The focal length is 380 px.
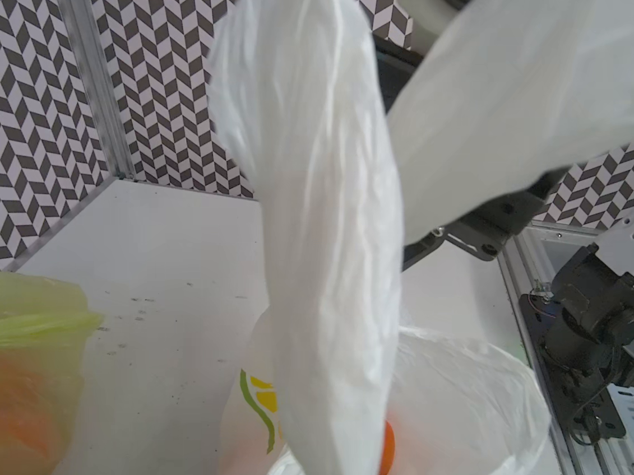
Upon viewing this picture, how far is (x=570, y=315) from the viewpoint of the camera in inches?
17.16

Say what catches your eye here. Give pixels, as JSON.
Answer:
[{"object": "orange", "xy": [388, 452]}]

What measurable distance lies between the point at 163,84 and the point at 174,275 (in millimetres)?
321

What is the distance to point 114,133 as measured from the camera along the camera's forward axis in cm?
68.8

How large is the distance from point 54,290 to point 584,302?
52.0cm

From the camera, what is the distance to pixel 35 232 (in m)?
0.568

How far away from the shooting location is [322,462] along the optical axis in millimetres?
64

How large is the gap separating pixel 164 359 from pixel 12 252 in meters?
0.290

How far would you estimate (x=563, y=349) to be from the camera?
43.5 centimetres

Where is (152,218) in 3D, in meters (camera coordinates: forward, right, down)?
(0.644, -0.278, -0.029)

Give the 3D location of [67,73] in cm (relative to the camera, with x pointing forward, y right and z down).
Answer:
(59.2, -38.7, -23.8)

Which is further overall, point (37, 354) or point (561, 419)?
point (561, 419)

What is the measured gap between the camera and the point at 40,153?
56.0 centimetres

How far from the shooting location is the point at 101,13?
598 millimetres

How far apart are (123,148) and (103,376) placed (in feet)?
1.445

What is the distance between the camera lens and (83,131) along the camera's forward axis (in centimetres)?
63.8

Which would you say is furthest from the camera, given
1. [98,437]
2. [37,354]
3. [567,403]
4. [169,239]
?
[169,239]

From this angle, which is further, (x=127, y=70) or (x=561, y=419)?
(x=127, y=70)
